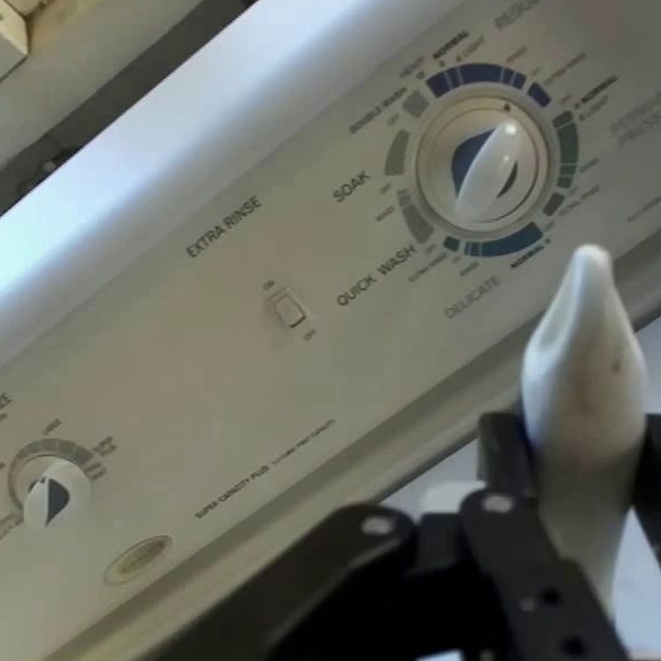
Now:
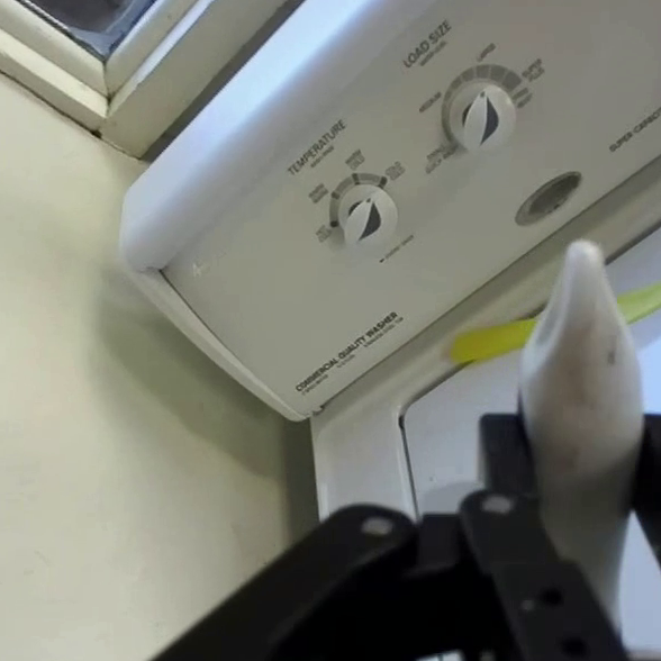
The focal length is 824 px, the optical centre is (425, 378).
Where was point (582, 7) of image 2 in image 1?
[151, 391]
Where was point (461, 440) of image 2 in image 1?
out of view
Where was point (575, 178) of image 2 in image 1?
[162, 541]
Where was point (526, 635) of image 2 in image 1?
on the gripper
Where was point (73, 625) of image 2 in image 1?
out of view
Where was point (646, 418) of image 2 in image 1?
on the gripper
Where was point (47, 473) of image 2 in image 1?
out of view
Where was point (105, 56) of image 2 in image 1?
out of view
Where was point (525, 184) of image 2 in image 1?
[110, 548]
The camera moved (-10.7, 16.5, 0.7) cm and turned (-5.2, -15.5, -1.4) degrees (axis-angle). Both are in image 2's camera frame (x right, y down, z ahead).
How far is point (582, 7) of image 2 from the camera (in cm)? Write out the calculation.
Match in image 1: (151, 391)
Lens distortion: small
Without the rotation = (151, 391) rotated by (5.2, 15.5, 1.4) degrees = (384, 313)
Shift in y = 313 − 7 = 306 px
Pixels from centre = 313 − 378 = -65 px
Depth = (focal length × move down − pixels from centre × move ahead) ÷ shift = (824 × 16.5 − (-65) × 0.7) ÷ 306 = (13596 − (-45.5)) ÷ 306 = 13641.5 ÷ 306 = 44.6 cm
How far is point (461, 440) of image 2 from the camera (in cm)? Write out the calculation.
Match in image 1: out of view, so can't triangulate
Depth by eye ≈ 52.4 cm
